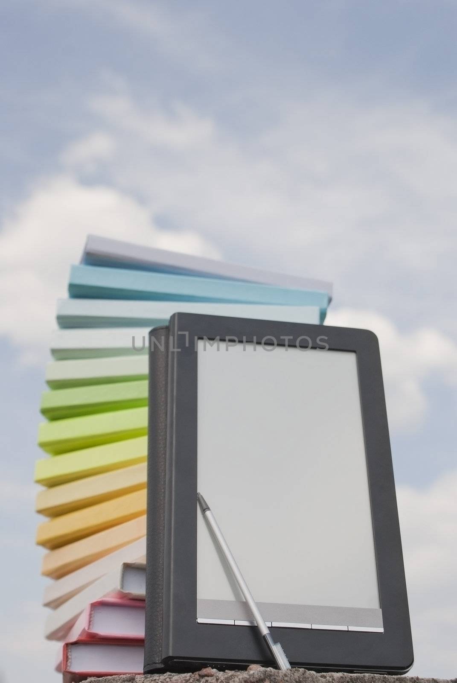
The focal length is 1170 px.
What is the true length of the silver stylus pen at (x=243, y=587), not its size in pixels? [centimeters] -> 9.1 cm
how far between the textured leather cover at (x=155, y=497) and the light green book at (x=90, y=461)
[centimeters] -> 22.4 cm
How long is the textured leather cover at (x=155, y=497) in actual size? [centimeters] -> 17.0 cm
